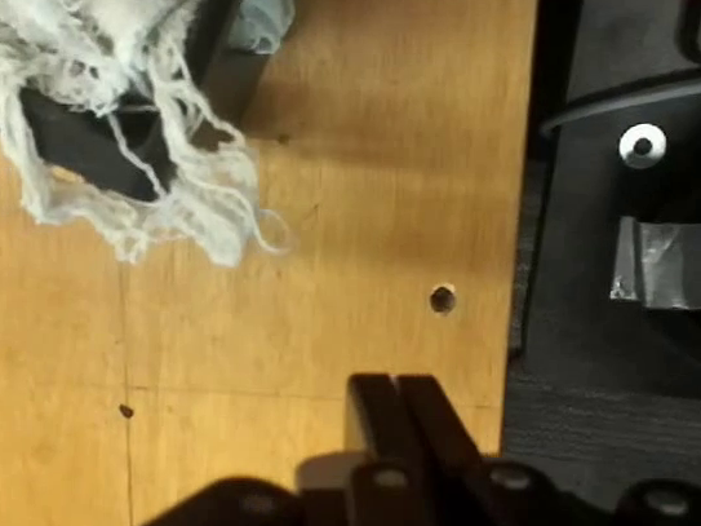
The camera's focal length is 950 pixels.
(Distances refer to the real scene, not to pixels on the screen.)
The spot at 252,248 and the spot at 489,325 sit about 0.09 m from each other.
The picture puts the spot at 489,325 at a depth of 0.35 m.
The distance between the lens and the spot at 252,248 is 0.35 m.
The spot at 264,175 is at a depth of 0.34 m.
